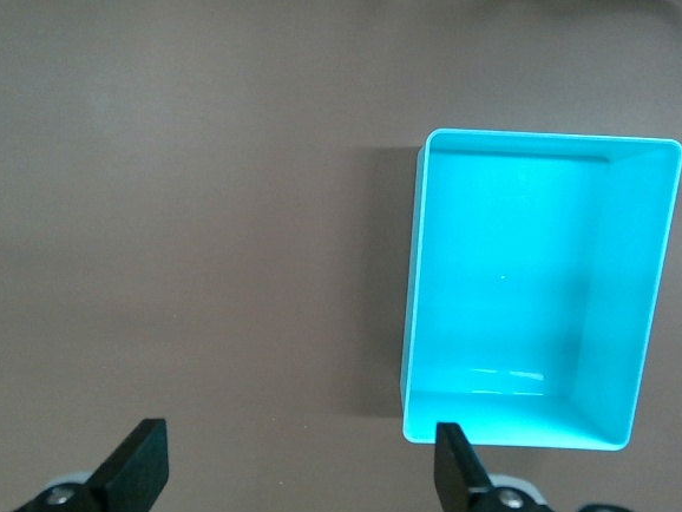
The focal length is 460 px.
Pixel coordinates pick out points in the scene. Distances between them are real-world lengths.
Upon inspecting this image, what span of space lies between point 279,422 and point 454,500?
1.630ft

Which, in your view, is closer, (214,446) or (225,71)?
(225,71)

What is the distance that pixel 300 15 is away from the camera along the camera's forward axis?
498 mm

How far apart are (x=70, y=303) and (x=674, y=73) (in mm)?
750

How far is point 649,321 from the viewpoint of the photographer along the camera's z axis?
0.45 metres

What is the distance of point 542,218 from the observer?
53.4cm

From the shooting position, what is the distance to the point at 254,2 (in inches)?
19.51

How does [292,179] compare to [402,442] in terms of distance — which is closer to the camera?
[292,179]

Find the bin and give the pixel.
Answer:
(414,277)

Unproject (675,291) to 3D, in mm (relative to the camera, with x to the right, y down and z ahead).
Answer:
(405, 44, 551)

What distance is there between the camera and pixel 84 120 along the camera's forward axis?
517mm

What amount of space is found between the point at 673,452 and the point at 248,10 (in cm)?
75.2

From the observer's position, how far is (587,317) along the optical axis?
21.75 inches

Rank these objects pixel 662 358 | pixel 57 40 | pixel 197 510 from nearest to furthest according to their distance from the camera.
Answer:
pixel 57 40
pixel 662 358
pixel 197 510

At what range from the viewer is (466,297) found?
21.69 inches

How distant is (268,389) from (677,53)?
0.61 m

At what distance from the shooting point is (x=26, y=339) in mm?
562

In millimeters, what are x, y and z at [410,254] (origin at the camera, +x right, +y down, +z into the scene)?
(82, -2, 543)
